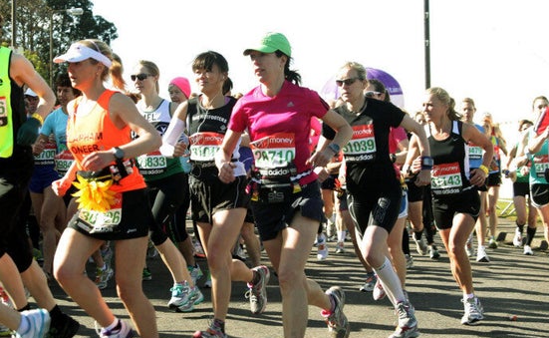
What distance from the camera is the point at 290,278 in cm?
577

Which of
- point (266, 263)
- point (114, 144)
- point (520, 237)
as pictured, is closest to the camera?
point (114, 144)

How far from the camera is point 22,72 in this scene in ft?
21.2

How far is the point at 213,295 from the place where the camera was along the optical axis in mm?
6840

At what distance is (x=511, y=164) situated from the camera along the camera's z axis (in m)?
12.8

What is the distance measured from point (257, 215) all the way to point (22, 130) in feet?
5.50

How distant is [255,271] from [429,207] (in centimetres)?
848

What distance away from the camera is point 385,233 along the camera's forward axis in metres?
7.83

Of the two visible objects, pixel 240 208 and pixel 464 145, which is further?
pixel 464 145

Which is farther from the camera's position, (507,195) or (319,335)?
(507,195)

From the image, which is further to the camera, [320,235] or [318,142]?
[320,235]

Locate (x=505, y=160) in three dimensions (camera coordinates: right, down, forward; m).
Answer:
(4.75, -0.18, 20.37)

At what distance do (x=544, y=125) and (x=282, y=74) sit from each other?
10.8 ft

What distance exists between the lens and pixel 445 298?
10.1 m

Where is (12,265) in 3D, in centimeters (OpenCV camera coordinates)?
(-174, 64, 640)

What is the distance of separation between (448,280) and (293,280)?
631 cm

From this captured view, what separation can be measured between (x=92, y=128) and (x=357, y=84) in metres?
2.79

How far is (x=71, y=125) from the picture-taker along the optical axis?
19.5 feet

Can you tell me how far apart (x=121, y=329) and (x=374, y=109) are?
9.78 feet

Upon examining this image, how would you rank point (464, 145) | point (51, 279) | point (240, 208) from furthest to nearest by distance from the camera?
point (51, 279) → point (464, 145) → point (240, 208)

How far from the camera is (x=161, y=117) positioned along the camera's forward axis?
31.4 feet

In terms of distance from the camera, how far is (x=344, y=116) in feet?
26.5

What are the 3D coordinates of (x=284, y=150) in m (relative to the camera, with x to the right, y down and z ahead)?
(0.06, -0.12, 6.13)
